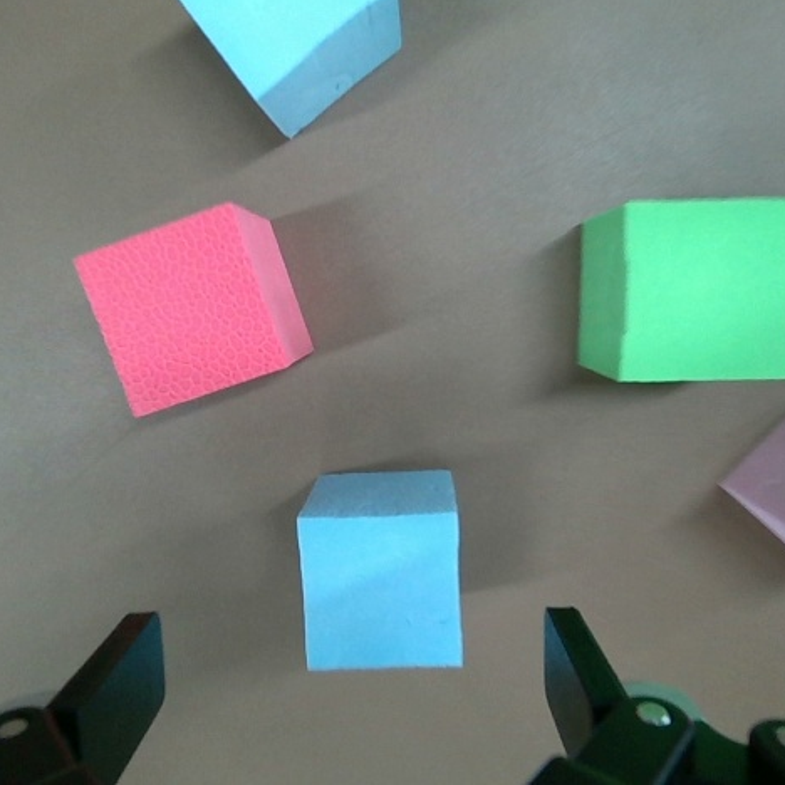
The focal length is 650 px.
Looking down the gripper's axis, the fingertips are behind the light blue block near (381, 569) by 2.9 inches.
